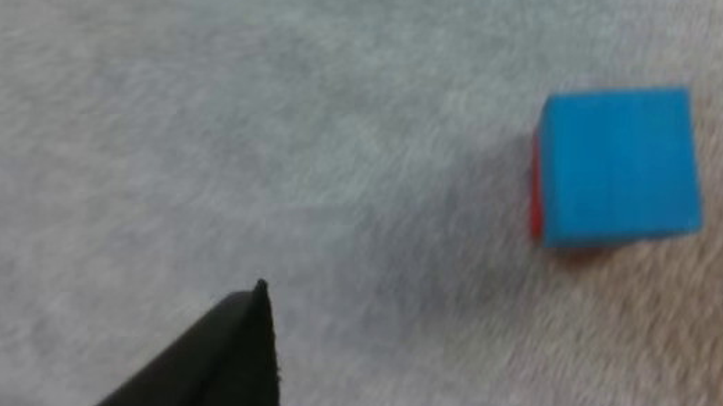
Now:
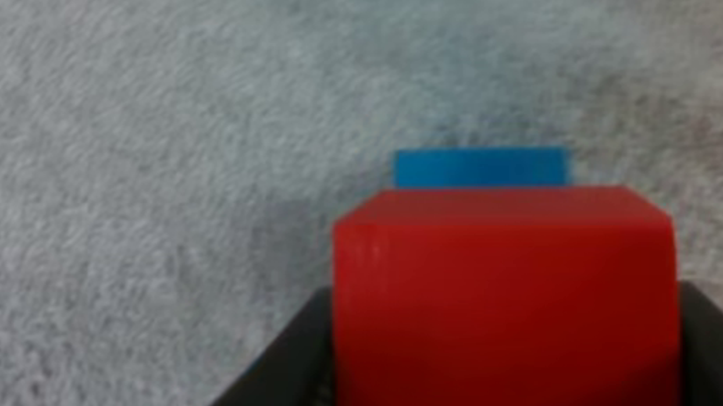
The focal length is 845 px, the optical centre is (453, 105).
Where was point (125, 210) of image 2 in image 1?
out of view
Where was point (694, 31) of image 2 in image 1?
[363, 28]
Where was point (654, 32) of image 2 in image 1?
[335, 30]
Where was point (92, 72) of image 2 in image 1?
out of view
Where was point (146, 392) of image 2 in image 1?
out of view
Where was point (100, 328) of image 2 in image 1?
out of view
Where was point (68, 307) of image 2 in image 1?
out of view
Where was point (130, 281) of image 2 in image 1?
out of view
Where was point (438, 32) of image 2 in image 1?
[183, 33]
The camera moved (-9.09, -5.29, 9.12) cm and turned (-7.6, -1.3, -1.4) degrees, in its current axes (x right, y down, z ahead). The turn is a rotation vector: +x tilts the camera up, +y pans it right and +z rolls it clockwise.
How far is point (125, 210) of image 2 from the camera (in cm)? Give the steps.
In image 1: out of view, so can't triangulate
Depth by eye ≈ 22.5 cm
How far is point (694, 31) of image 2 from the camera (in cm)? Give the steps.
In image 1: (363, 28)
Lens distortion: small
Corrected for the turn = (363, 28) rotated by (7.6, 1.3, 1.4) degrees = (384, -89)
Disparity in x = 384 - 694 = -310 px
Pixels from centre = 384 - 453 = -69 px
Depth = (focal length × move right - pixels from centre × move ahead) / disparity = (845 × (-9.09) - (-69) × 9.12) / (-310) = (-7681.05 - (-629.28)) / (-310) = -7051.77 / (-310) = 22.7 cm
